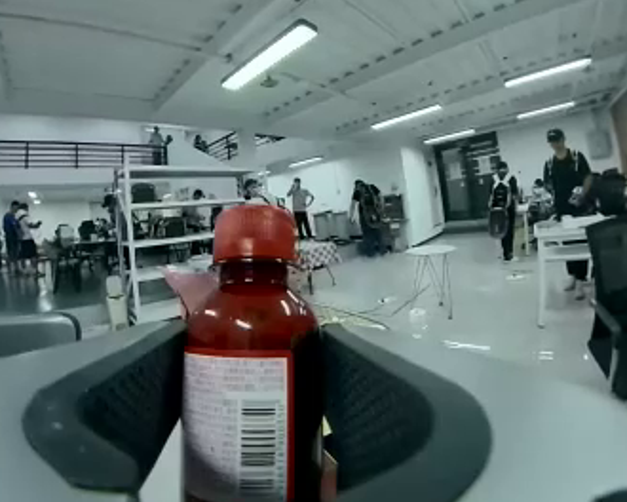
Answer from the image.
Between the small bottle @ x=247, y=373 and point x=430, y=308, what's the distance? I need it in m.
3.35

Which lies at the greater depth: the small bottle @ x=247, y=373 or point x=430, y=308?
point x=430, y=308

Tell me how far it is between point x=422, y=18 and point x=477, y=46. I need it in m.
1.09

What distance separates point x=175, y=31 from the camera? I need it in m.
1.83

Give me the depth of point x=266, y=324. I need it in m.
0.09

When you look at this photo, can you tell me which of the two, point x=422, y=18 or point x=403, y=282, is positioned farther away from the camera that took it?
point x=403, y=282

